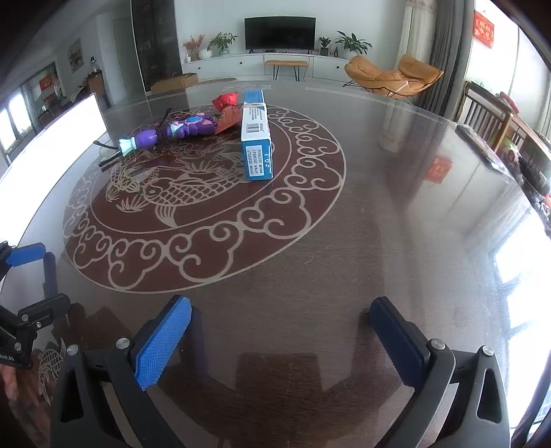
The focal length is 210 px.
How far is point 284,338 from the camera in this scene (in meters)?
0.104

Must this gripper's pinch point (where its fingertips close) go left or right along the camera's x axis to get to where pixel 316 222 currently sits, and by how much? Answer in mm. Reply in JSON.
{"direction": "right", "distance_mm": 26}

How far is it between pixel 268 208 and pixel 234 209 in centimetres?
2.6

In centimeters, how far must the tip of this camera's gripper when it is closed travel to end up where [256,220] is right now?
5.6

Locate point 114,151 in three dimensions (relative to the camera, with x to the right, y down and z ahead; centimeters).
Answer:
(-25.6, -13.3, 23.8)

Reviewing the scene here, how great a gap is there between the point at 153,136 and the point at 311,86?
36.1 cm

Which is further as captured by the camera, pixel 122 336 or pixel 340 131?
pixel 340 131

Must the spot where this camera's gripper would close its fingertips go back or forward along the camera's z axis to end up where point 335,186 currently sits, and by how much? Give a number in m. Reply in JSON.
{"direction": "forward", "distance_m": 0.045}

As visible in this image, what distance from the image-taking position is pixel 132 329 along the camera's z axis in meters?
0.101

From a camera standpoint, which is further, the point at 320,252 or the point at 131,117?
the point at 131,117

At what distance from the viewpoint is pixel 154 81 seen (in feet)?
7.317

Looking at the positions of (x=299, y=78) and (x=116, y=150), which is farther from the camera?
(x=299, y=78)

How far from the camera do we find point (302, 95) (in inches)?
13.25

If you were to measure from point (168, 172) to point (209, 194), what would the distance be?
0.067 metres

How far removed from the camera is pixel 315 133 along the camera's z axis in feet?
0.769

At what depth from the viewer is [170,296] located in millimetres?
116

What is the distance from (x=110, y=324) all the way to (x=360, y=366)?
158mm

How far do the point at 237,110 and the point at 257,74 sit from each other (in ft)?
8.826

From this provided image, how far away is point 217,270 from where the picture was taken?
12.8 centimetres

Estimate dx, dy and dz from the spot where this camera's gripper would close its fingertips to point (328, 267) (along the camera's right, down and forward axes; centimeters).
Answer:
(3.0, -1.7, 0.0)

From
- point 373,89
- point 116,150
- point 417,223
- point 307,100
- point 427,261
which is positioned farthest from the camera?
point 373,89

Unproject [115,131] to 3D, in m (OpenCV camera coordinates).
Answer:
(-0.333, -0.214, 0.295)

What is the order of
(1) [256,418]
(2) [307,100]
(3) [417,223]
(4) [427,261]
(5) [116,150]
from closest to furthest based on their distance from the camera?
(1) [256,418] < (4) [427,261] < (3) [417,223] < (5) [116,150] < (2) [307,100]

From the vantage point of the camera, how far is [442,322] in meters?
0.102

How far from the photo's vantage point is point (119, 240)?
5.51 inches

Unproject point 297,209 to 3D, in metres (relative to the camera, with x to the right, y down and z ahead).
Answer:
(0.014, -0.020, 0.158)

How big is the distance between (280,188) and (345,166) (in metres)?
0.073
